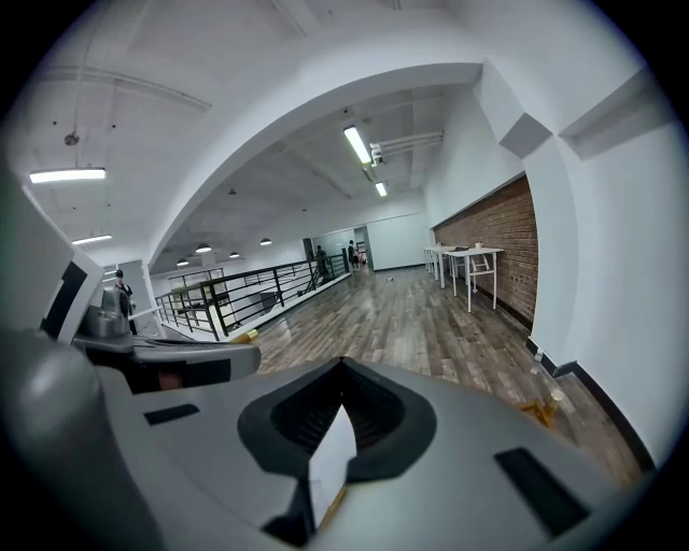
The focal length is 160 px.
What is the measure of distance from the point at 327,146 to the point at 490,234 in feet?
10.437

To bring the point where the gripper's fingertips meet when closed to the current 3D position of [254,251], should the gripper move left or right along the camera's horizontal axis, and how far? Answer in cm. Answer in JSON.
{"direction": "left", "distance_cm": 285.4}

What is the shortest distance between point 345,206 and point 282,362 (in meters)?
4.859

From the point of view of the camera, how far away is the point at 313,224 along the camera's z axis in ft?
17.287

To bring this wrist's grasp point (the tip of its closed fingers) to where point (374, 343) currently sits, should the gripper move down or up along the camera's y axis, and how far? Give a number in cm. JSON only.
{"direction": "down", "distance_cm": 62.0}

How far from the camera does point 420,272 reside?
4.729 m

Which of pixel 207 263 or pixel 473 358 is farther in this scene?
pixel 207 263

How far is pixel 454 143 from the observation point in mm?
1717

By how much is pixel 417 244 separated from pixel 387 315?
3.527 meters

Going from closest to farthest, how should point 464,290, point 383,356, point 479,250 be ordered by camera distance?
point 383,356
point 479,250
point 464,290

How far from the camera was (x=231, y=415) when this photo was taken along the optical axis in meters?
0.047

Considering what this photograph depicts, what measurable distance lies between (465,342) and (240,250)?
6.039 metres

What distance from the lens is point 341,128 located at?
219.4 cm

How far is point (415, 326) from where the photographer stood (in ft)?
5.911

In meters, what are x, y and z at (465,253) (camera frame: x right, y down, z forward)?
(1.556, -0.341, 1.777)

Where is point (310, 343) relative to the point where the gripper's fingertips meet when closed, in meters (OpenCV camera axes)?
(-0.387, 0.716, 1.768)

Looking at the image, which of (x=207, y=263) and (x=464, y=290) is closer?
(x=464, y=290)

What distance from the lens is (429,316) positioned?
1.941 metres

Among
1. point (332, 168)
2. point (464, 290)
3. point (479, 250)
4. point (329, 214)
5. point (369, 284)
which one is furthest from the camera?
point (329, 214)

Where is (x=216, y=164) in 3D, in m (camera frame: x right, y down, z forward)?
(-1.325, -1.220, 1.236)

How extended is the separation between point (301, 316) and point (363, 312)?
113.7cm

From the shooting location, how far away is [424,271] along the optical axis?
467.5 centimetres

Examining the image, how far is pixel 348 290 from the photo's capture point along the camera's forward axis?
4.322 meters

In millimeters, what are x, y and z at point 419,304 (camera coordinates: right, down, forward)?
(1201, 378, 2425)

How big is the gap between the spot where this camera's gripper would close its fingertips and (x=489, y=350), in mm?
1648

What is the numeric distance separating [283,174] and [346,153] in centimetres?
150.5
